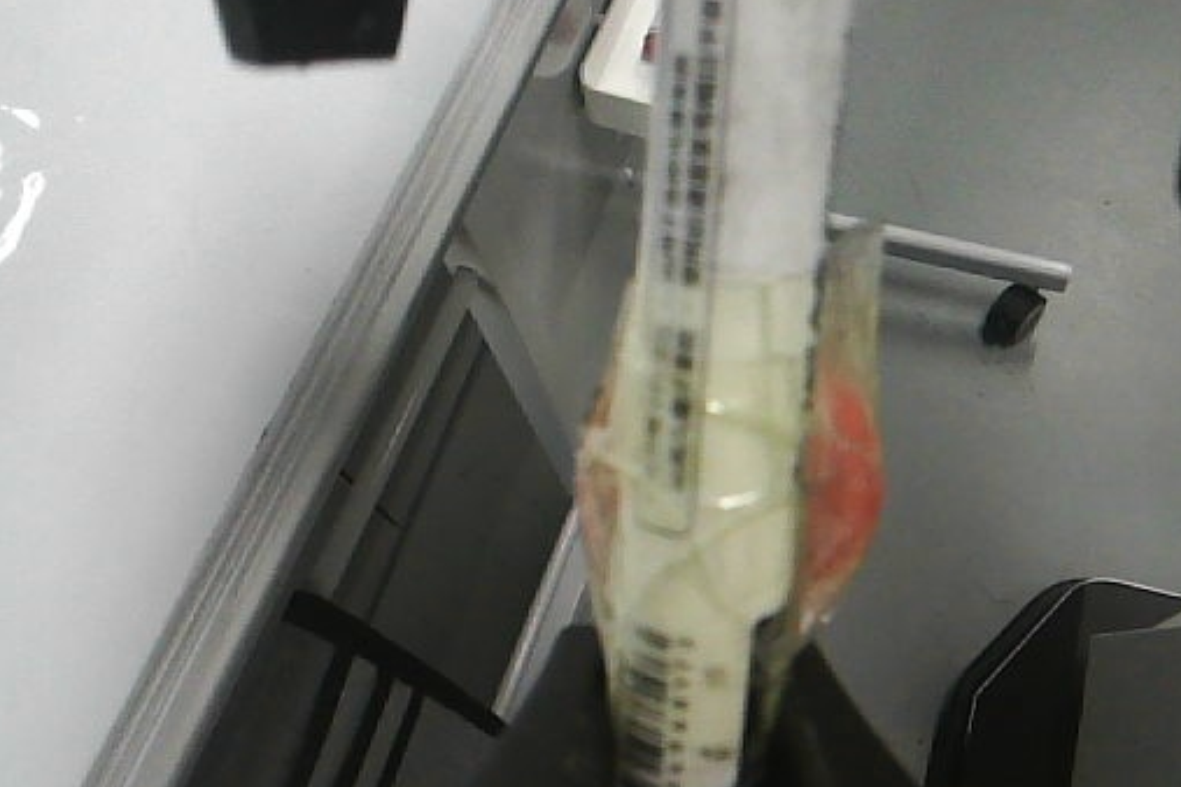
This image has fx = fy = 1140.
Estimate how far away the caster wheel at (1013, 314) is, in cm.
119.1
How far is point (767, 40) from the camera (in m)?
0.082
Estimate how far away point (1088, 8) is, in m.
1.359
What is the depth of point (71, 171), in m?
0.260
